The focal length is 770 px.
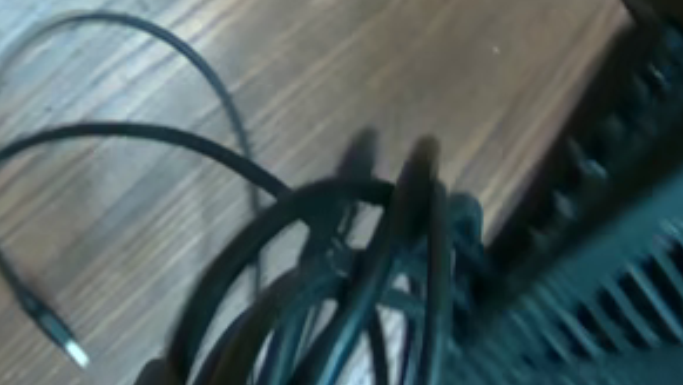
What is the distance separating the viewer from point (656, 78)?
0.146m

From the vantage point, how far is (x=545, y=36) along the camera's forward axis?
1.222 feet

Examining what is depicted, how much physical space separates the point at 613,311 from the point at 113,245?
7.96 inches

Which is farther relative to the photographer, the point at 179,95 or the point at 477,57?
the point at 477,57

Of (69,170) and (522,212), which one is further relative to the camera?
(69,170)

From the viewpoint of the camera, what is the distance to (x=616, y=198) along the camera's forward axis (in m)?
0.140

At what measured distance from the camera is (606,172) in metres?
0.144

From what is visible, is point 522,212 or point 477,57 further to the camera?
point 477,57

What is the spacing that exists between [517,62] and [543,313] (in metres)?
0.235

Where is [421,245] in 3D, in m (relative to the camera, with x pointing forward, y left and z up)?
(0.145, -0.014, -0.009)

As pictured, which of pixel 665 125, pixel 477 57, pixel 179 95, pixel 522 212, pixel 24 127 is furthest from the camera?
pixel 477 57

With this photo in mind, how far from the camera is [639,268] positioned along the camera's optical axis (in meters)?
0.149

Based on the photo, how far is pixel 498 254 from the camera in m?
0.159

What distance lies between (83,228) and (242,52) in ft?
0.322

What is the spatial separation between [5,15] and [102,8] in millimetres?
38

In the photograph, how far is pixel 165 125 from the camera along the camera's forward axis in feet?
1.000

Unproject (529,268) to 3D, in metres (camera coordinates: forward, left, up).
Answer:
(0.151, -0.034, -0.014)

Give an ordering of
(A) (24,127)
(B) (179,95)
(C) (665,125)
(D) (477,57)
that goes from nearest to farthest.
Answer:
(C) (665,125) < (A) (24,127) < (B) (179,95) < (D) (477,57)

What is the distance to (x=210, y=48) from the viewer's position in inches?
12.22

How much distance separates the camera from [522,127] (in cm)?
37.0

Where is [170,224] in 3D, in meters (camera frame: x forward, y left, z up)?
(0.308, 0.070, -0.013)

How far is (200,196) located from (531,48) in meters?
0.170

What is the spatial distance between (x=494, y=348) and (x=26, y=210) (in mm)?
200
